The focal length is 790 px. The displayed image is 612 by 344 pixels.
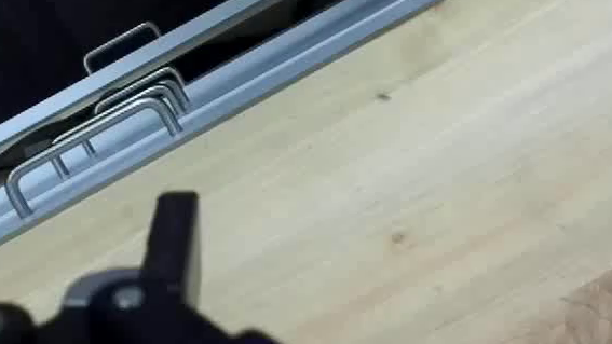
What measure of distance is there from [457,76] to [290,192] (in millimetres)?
93

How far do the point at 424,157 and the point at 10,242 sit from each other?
191mm

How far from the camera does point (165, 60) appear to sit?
93.6 centimetres

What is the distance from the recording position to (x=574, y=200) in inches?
14.99

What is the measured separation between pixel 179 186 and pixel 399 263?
108 millimetres

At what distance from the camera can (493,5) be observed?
36.3 cm

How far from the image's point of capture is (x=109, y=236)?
0.352 meters

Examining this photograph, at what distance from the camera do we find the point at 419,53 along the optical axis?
36.1 centimetres

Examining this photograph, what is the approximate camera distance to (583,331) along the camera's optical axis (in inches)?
15.41

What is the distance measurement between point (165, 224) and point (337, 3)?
0.802m

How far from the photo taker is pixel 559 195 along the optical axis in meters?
0.380

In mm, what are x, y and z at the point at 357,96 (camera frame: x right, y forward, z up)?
(23, 359, 35)

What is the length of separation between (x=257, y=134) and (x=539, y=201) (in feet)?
0.448

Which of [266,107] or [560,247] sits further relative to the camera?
[560,247]

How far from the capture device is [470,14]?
1.187ft

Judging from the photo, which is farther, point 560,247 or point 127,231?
point 560,247

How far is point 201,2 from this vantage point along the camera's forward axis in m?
1.132

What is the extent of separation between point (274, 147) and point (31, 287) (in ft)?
0.412

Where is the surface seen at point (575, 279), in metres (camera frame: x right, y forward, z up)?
(0.128, 0.387, -0.051)

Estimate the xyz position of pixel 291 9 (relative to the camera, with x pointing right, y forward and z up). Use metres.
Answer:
(-0.019, 0.997, 0.207)
